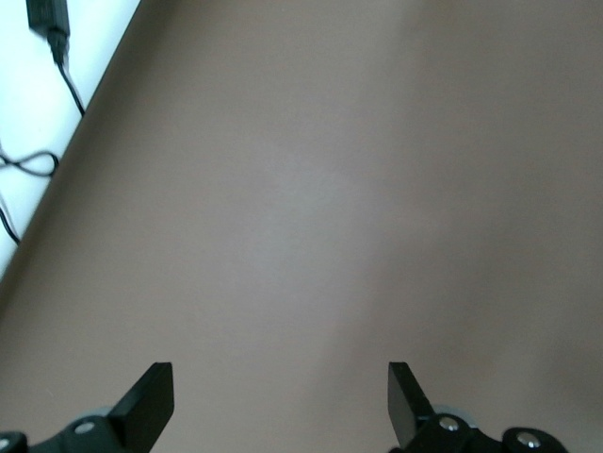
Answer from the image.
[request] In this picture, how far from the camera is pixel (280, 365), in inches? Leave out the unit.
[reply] 20.2
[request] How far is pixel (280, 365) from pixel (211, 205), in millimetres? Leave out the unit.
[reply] 249
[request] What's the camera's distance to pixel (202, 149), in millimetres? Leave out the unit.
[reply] 539
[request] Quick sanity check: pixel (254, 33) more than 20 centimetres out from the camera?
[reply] yes
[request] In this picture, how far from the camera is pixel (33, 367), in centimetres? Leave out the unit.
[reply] 54.5
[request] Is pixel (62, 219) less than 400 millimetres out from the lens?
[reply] no
